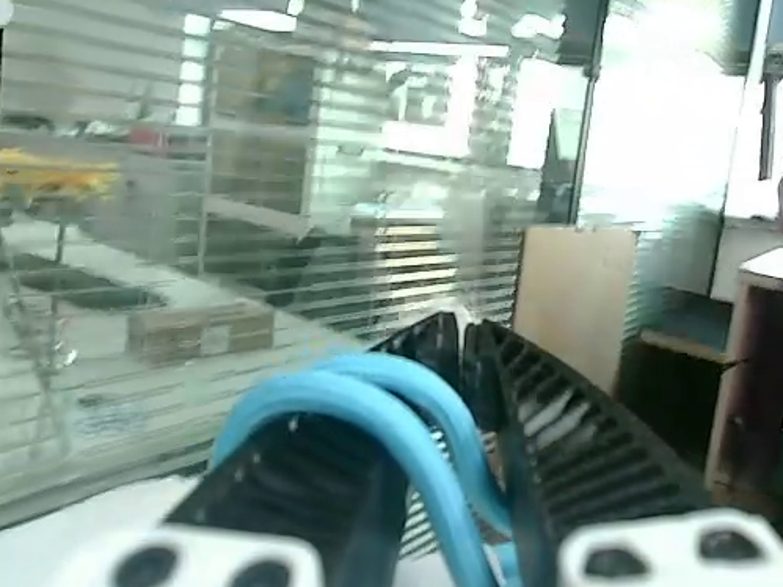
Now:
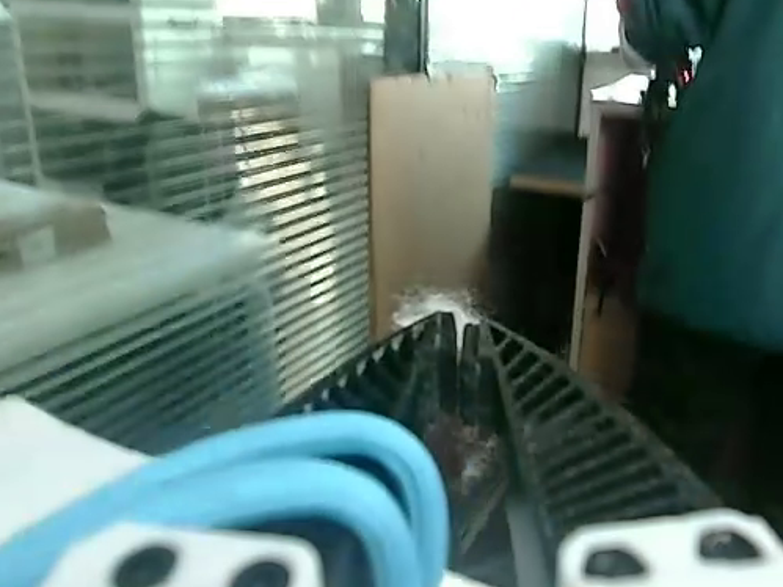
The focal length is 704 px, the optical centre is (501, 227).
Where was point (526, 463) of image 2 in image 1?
on the gripper
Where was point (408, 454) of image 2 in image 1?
on the gripper
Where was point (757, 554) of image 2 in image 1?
on the gripper
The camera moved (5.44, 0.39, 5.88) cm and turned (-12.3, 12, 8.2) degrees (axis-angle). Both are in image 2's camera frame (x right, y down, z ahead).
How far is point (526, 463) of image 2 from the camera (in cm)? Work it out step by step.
Same point in image 1: it moves with the camera, so can't triangulate
Estimated depth ≈ 9.6 cm
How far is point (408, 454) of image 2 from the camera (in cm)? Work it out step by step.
Same point in image 1: it moves with the camera, so can't triangulate
Estimated depth ≈ 9.8 cm
